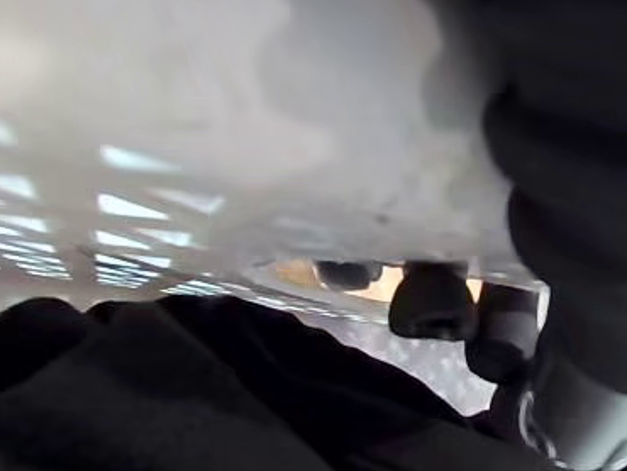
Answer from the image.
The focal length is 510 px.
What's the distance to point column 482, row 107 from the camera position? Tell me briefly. The z-distance from the camera to point column 482, row 107 is 2.5 inches.
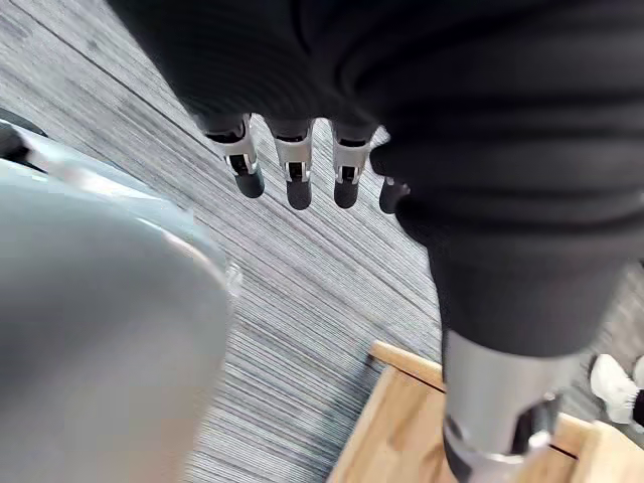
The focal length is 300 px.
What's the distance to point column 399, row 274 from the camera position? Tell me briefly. The z-distance from the camera to point column 399, row 274 is 26.4 inches.
